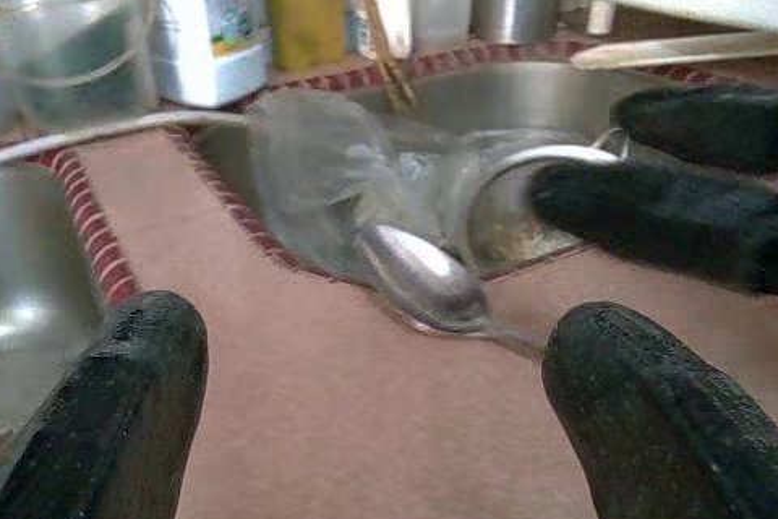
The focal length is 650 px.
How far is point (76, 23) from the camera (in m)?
0.441
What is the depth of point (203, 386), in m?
0.102
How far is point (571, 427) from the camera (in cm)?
9.6
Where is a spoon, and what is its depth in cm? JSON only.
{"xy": [430, 287], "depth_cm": 25.7}
